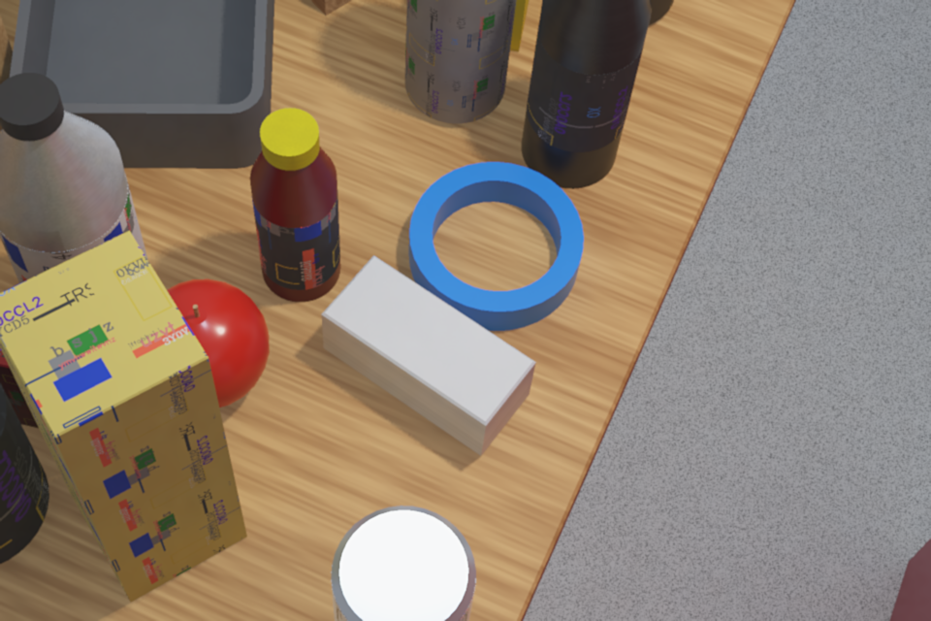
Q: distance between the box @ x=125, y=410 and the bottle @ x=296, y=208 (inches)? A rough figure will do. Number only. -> 8
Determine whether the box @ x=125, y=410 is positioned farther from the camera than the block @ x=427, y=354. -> No
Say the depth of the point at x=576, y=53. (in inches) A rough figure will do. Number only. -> 32
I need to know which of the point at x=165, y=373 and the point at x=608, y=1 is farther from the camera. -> point at x=608, y=1
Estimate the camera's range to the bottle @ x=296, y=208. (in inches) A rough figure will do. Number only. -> 31
